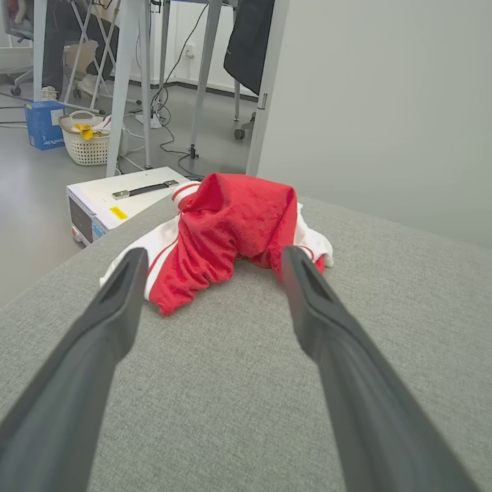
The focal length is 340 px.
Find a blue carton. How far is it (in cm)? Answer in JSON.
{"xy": [46, 111], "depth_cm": 133.9}
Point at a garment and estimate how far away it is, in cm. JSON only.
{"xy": [240, 221], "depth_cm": 27.8}
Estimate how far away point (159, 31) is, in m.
2.172
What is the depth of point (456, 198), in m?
0.577
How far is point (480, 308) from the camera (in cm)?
29.8
